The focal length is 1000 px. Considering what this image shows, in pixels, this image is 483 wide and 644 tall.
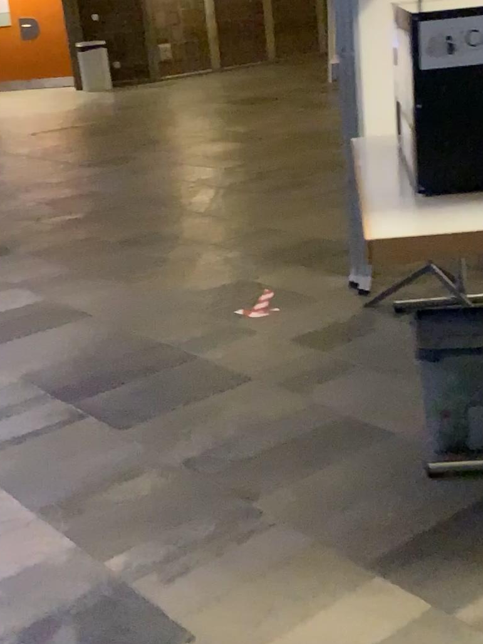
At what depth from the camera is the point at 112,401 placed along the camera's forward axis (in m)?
3.59

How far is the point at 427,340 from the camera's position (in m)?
3.03

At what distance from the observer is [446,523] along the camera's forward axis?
260cm

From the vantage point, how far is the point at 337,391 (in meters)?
3.48

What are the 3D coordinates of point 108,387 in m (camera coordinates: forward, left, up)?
(3.72, 0.50, -0.24)

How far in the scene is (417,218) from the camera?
8.93 feet

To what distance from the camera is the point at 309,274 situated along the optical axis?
4822mm

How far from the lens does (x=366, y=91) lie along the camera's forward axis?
426 cm

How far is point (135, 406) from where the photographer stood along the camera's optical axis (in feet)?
11.6

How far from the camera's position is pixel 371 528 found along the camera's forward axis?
8.61ft

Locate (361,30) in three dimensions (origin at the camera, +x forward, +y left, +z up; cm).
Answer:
(430, -52, 126)

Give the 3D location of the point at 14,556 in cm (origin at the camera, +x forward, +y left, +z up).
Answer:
(266, 60, -62)

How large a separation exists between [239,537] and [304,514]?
0.67 ft
